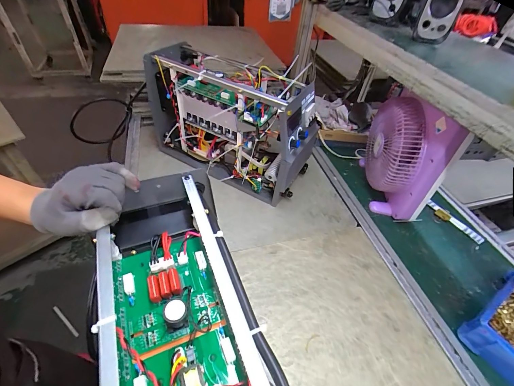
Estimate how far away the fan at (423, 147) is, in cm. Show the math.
Edge pixels: (441, 110), (371, 211)
Physical size ≈ 34.6 cm
Size in pixels = √((441 - 371)² + (211 - 110)²) = 123 px
Focal length ≈ 250 px
Distance from the camera = focal length · physical size / size in pixels = 250 · 34.6 / 123 = 70.3 cm
